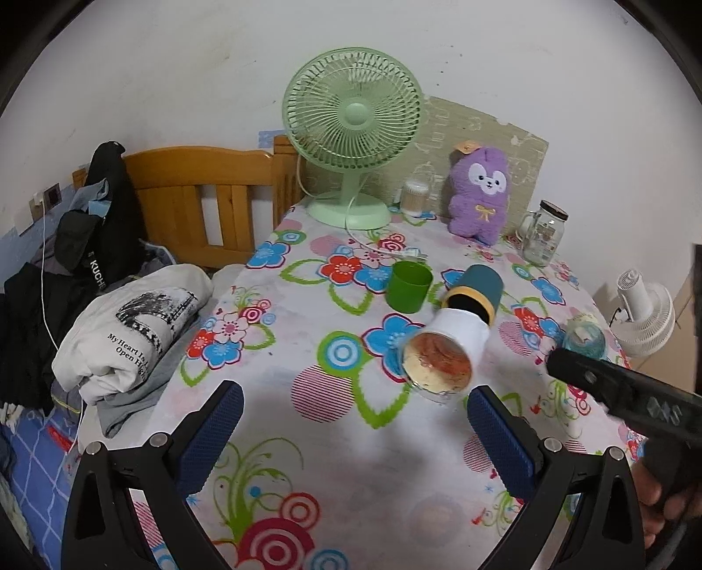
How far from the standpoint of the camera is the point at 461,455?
0.661 ft

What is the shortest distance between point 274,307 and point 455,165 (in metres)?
0.484

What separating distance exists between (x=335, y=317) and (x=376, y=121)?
0.290 meters

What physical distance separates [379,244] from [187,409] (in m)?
0.380

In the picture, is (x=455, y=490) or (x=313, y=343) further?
(x=313, y=343)

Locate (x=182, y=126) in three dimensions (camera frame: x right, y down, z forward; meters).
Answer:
(-0.452, -0.476, 0.485)

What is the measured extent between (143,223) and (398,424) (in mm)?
914

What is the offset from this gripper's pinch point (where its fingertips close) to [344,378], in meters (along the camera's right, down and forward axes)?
(-0.009, 0.034, 0.122)

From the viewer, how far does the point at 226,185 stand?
1.900 feet

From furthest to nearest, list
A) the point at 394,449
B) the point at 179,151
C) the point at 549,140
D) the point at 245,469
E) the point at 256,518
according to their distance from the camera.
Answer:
the point at 179,151 → the point at 549,140 → the point at 394,449 → the point at 245,469 → the point at 256,518

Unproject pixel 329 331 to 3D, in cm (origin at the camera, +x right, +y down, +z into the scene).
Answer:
(-2.6, 2.8, 29.4)

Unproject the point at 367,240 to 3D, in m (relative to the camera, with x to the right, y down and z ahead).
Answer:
(0.023, -0.114, 0.462)

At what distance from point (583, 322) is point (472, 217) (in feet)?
1.044

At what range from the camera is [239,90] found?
1.442 feet

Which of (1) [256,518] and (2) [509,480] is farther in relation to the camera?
(1) [256,518]

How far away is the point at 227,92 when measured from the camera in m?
0.439

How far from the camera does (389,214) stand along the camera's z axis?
0.556 meters

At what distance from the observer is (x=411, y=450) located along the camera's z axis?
0.204 m

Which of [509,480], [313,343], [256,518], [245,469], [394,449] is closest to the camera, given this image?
[509,480]

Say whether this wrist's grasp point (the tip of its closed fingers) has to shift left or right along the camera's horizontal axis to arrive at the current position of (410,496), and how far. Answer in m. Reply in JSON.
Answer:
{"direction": "right", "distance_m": 0.046}

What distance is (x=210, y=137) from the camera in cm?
51.4

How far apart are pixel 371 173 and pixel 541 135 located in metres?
0.447

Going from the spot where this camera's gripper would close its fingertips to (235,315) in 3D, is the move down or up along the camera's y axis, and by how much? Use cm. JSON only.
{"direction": "up", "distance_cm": 2.5}

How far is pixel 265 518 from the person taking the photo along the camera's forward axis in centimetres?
14.5

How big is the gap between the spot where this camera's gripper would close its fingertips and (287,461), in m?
0.116

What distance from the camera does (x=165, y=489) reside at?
4.4cm

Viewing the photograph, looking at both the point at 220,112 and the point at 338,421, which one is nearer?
the point at 338,421
